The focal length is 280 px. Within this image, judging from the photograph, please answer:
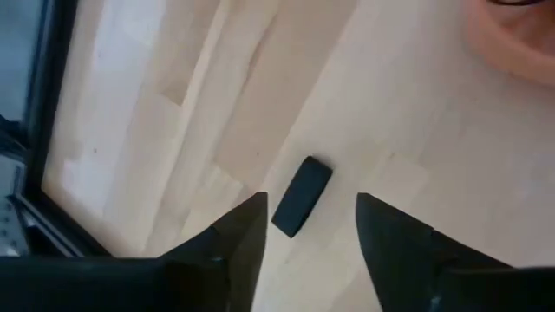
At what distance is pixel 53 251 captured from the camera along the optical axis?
0.978 ft

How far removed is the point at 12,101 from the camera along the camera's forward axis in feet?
0.919

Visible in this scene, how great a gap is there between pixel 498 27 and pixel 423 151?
0.074 m

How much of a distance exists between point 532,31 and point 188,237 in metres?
0.273

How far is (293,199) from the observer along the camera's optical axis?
7.78 inches

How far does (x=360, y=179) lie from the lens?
0.621 ft

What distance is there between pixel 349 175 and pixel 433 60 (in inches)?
3.37

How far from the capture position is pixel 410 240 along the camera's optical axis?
69 mm

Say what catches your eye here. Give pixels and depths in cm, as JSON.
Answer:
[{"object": "small black block", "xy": [302, 195], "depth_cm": 19.5}]

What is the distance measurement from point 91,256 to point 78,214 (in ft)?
0.165

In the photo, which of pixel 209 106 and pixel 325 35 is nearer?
pixel 325 35

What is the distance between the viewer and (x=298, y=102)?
0.196 metres

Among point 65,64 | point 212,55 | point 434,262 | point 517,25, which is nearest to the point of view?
point 434,262

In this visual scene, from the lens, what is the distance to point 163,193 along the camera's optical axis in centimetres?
25.3

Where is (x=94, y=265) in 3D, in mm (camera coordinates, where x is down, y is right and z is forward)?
(13, -23, 35)

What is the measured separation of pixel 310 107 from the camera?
0.193 meters

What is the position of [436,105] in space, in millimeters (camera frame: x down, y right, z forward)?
(-32, 93, 166)

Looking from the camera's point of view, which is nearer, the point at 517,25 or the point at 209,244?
the point at 209,244
